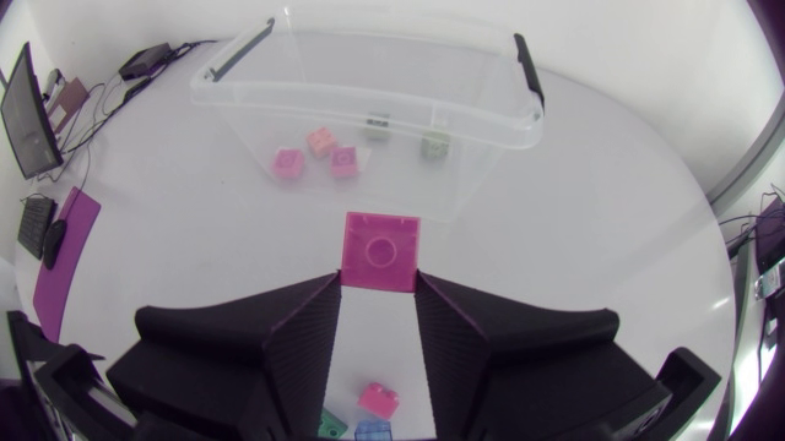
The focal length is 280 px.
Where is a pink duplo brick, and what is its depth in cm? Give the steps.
Pixel: (379, 250)
Opposite edges: (376, 289), (383, 214)
Size in the image = sqrt((383 - 376)**2 + (289 - 214)**2) = 75 px
Actual size ~ 3.0 cm
Distance = focal length * actual size / size in the image = 280 * 3.0 / 75 = 11.2 cm
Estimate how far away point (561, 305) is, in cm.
25.3
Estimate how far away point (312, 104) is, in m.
0.169
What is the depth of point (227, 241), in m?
0.302
